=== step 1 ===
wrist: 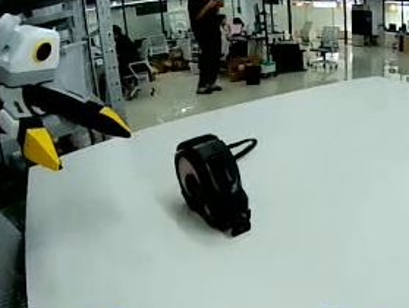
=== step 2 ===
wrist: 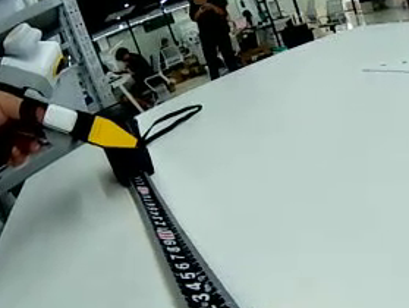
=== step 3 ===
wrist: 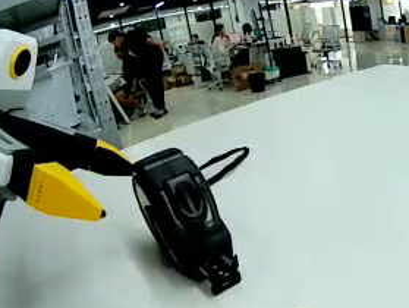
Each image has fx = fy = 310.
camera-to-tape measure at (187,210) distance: 20.5 centimetres.
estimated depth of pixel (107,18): 527.3 centimetres.
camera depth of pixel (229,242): 21.3 centimetres.
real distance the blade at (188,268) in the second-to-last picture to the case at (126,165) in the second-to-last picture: 19.1 centimetres.
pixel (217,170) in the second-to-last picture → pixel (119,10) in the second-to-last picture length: 610.5 centimetres.
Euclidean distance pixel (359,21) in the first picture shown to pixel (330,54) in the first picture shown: 97.8 centimetres.
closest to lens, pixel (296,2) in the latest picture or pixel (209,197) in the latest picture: Pixel (209,197) in the latest picture.
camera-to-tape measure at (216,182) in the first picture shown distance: 29.5 centimetres.
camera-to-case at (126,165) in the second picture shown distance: 32.6 centimetres.
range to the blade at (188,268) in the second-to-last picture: 15.8 centimetres.
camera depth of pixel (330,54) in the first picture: 487.8 centimetres.
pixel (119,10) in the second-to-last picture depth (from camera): 543.8 centimetres.
